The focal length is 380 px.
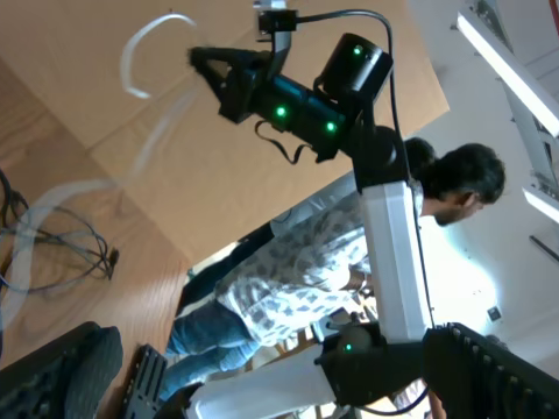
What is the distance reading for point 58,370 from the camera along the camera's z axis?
2.87 inches

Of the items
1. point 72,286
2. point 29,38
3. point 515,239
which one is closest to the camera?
point 72,286

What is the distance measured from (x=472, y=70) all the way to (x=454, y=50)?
0.786 feet

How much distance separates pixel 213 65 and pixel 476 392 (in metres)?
0.462

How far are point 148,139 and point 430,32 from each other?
3109mm

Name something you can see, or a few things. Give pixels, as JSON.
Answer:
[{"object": "person", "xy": [458, 185]}]

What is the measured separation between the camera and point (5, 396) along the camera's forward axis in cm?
5.9

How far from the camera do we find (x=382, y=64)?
0.422 m

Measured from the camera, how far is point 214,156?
0.917 m

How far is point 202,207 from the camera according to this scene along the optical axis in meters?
0.980

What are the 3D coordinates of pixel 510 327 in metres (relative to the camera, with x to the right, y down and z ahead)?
(2.625, 1.342, 4.299)

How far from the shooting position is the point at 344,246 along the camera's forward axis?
0.999m

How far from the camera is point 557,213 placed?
11.028 feet

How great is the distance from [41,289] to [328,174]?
0.656 metres

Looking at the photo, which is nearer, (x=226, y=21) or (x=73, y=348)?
(x=73, y=348)

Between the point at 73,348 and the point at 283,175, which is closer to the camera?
the point at 73,348

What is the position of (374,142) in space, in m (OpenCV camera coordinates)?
(0.103, -0.073, 0.414)

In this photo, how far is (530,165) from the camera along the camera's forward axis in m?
3.590
